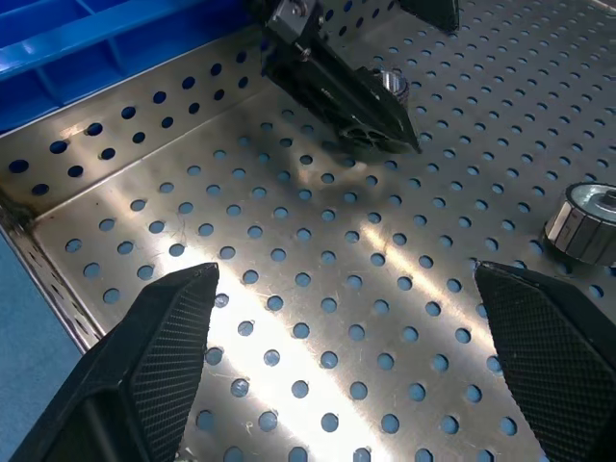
From the viewpoint of this photo, the point at column 195, row 241 is 6.9 inches away.
Of the point at column 105, row 272 and the point at column 301, row 137, the one in front from the camera's view is the point at column 105, row 272.
From the lens, the point at column 74, row 64 is about 5.9 inches away.
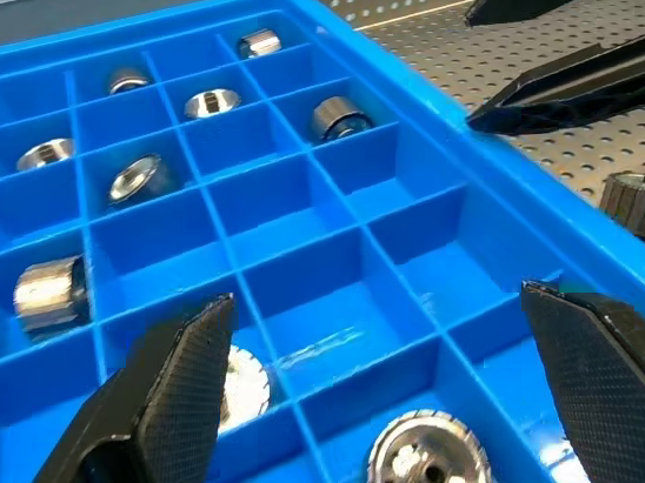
From the viewpoint of this photo, the point at column 423, row 213 is 7.6 inches away.
Of the point at column 438, row 361 and the point at column 79, row 418, the one in front from the camera's view is the point at column 79, row 418.
From the lens, the point at column 35, row 132 is about 10.3 inches away.
